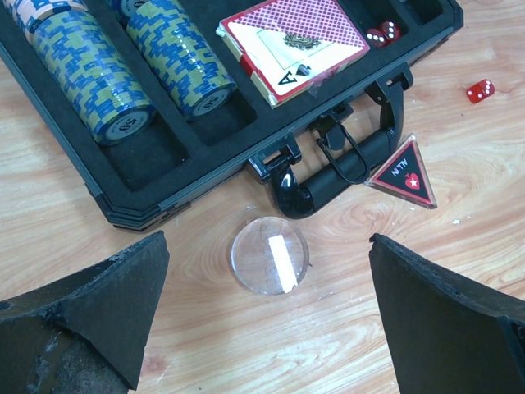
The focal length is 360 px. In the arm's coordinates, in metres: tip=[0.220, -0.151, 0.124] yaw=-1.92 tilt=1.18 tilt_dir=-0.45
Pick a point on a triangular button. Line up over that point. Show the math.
Triangular button: at (399, 178)
Spot straight below the gripper: (229, 266)
Error right in the image ≈ 0.142 m
Error up in the image ≈ 0.078 m
Image right, in the arm's axes = (cos(yaw), sin(yaw)) = (cos(-1.92), sin(-1.92)) = (-0.342, -0.940)
Image up, in the arm's axes = (-sin(yaw), cos(yaw)) = (0.940, -0.342)
Move = error right × image right + error up × image up = 0.142 × (-0.342, -0.940) + 0.078 × (0.940, -0.342) = (0.025, -0.160) m
Goal = tip + move = (0.220, -0.151) + (0.025, -0.160) = (0.245, -0.311) m
Distance to move = √(0.025² + (-0.160)²) = 0.162 m
Lined up already (within 0.02 m)? 0.162 ≥ 0.02, so no
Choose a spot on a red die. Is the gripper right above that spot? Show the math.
Red die: at (481, 90)
Spot straight below the gripper: (229, 266)
Error right in the image ≈ 0.237 m
Error up in the image ≈ 0.174 m
Image right, in the arm's axes = (cos(yaw), sin(yaw)) = (cos(-1.92), sin(-1.92)) = (-0.342, -0.940)
Image up, in the arm's axes = (-sin(yaw), cos(yaw)) = (0.940, -0.342)
Move = error right × image right + error up × image up = 0.237 × (-0.342, -0.940) + 0.174 × (0.940, -0.342) = (0.083, -0.282) m
Goal = tip + move = (0.220, -0.151) + (0.083, -0.282) = (0.303, -0.433) m
Distance to move = √(0.083² + (-0.282)²) = 0.294 m
Lined up (within 0.02 m)? 0.294 ≥ 0.02, so no
